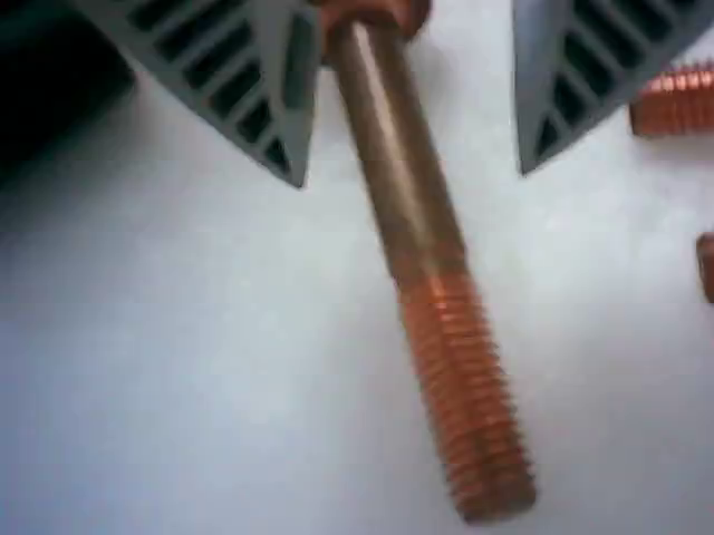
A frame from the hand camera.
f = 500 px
Q: distance camera the spot at (581, 96)
A: 0.087 m.
